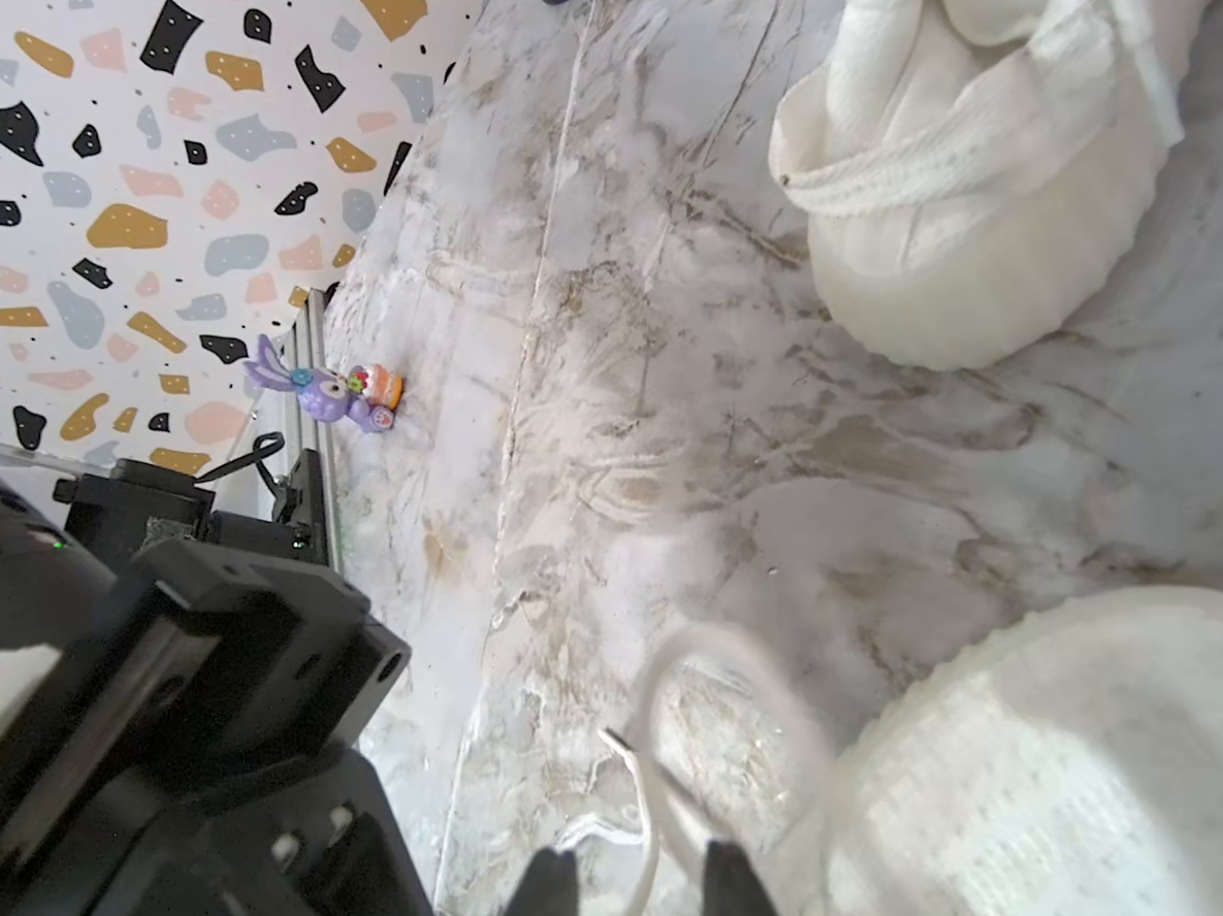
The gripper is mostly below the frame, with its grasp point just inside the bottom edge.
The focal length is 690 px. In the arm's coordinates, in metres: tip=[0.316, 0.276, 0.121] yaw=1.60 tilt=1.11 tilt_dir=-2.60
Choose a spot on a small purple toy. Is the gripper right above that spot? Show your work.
Small purple toy: pixel (333, 394)
Going straight down, the gripper lands at: (855, 867)
Offset right in the picture: about -0.331 m
Offset up in the picture: about 0.238 m
Picture right, in the arm's axes = (cos(yaw), sin(yaw)) = (cos(1.60), sin(1.60)) = (-0.029, 1.000)
Picture up, in the arm's axes = (-sin(yaw), cos(yaw)) = (-1.000, -0.029)
Move = offset right * picture right + offset up * picture up = -0.331 * (-0.029, 1.000) + 0.238 * (-1.000, -0.029) = (-0.228, -0.338) m
Target = tip + move = (0.316, 0.276) + (-0.228, -0.338) = (0.088, -0.062) m
Distance to move = sqrt((-0.228)^2 + (-0.338)^2) = 0.408 m
Lined up (within 0.02 m)? 0.408 >= 0.02, so no
